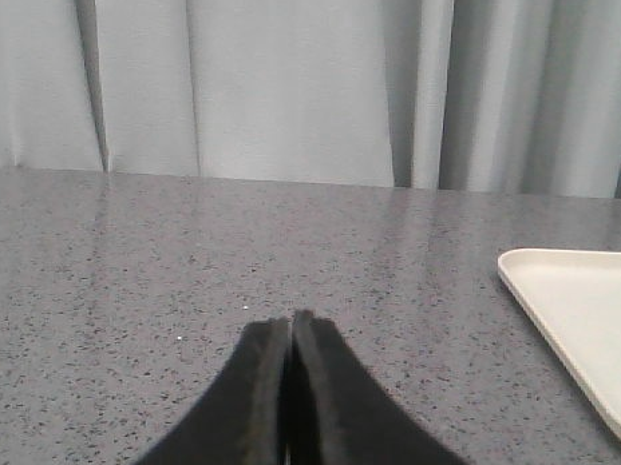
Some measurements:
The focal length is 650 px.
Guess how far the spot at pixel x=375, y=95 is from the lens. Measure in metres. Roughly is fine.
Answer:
Estimated at 0.61m.
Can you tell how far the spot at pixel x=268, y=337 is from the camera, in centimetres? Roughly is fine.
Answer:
Close to 11cm.
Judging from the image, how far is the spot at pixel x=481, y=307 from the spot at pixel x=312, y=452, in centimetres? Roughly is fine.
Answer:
Roughly 32cm.
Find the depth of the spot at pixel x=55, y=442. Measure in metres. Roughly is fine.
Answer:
I'd estimate 0.25m.
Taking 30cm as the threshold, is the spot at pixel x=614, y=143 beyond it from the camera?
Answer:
yes
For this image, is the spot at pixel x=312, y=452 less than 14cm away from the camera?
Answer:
yes
